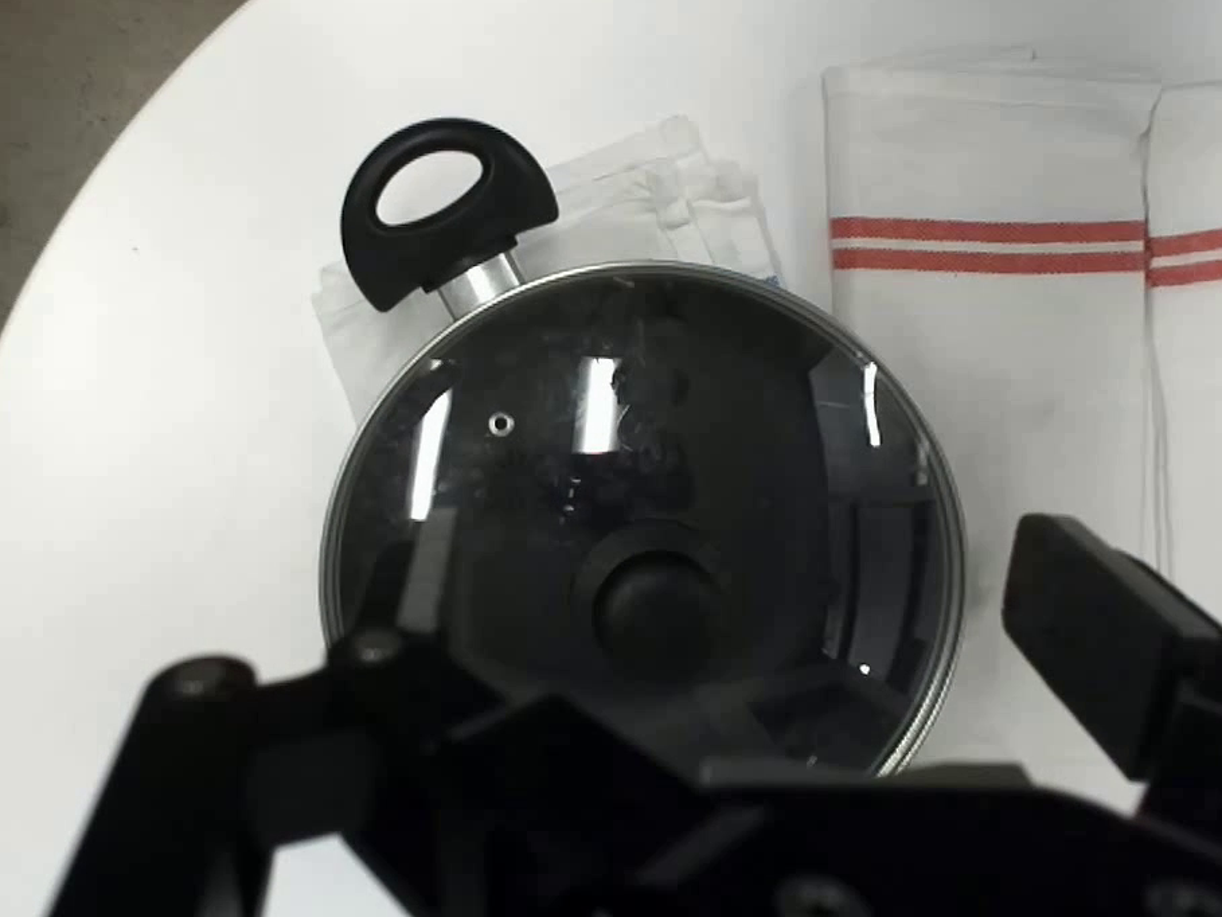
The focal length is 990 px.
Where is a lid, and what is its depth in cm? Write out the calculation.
Position in the image: (647, 471)
Edge pixels: (383, 399), (957, 614)
Apparent span = √((957 - 383)² + (614 - 399)²) = 613 px
Physical span ≈ 23.1 cm
Depth = focal length × physical span / apparent span = 990 × 23.1 / 613 = 37.3 cm
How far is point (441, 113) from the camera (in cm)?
47.4
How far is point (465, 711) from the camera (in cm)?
10.3
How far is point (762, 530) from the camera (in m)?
0.373
